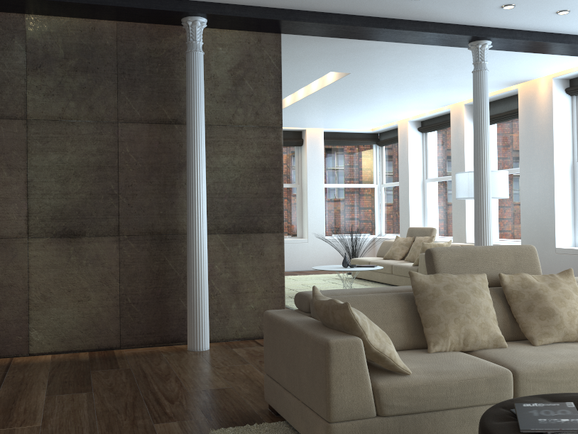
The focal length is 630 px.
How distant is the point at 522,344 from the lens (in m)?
3.66

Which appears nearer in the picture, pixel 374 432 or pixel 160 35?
pixel 374 432

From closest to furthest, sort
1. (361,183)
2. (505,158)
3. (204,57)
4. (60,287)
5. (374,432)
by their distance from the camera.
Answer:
(374,432), (60,287), (204,57), (505,158), (361,183)

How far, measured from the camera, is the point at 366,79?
28.2 feet

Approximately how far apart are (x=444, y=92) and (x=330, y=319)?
7.29m

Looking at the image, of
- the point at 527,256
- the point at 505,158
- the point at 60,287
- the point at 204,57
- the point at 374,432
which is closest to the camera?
the point at 374,432

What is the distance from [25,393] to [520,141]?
303 inches

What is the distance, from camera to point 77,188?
17.7 ft

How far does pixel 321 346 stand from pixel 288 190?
35.2 ft

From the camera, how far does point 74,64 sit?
17.7 feet

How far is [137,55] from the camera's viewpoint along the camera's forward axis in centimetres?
557

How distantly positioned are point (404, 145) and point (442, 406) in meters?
9.93

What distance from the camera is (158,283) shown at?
18.5ft

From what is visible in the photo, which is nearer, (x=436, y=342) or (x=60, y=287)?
(x=436, y=342)

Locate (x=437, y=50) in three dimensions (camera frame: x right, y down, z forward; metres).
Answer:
(1.66, -1.87, 7.11)

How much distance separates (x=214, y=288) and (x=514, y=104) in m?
6.36

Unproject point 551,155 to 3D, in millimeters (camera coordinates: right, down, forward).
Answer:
(3612, -843, 8797)

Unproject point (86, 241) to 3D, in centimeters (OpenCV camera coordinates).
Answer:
(-176, 22, 542)

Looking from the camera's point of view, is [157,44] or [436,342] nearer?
[436,342]

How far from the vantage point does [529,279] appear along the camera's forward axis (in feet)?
12.8

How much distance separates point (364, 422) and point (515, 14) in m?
4.47

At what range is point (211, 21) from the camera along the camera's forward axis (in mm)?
5562

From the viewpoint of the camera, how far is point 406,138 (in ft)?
41.0
